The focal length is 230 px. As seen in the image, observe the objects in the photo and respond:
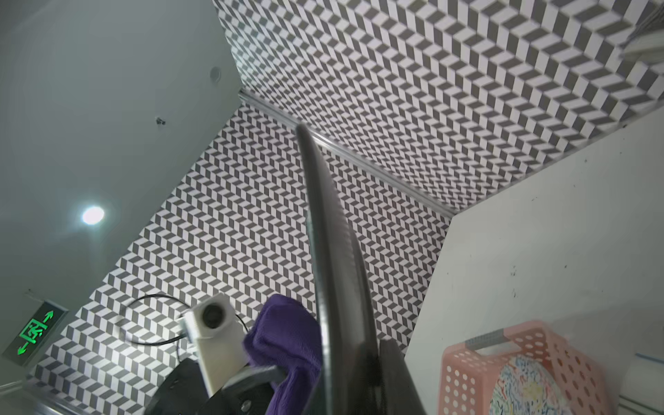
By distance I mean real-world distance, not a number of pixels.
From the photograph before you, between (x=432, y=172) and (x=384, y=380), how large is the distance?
0.73 meters

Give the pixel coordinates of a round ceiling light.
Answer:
(93, 214)

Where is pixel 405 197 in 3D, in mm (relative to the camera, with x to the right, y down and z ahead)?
(227, -59, 859)

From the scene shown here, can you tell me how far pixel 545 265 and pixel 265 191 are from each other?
2.476ft

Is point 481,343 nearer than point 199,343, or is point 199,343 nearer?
point 199,343

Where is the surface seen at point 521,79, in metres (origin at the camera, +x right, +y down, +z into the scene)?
(0.309, -0.222, 0.405)

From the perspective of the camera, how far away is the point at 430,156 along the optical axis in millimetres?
673

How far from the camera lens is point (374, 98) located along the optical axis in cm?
59.9

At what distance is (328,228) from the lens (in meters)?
0.07

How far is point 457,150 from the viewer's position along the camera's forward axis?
60.6 centimetres

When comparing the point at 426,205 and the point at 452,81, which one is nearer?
the point at 452,81

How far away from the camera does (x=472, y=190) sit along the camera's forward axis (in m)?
0.70

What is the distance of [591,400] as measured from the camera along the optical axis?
225 mm

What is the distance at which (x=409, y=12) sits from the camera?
1.318ft

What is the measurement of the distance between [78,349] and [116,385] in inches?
5.43

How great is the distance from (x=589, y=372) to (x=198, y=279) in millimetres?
852

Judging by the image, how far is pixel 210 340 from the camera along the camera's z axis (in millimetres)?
217

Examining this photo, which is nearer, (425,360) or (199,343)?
(199,343)
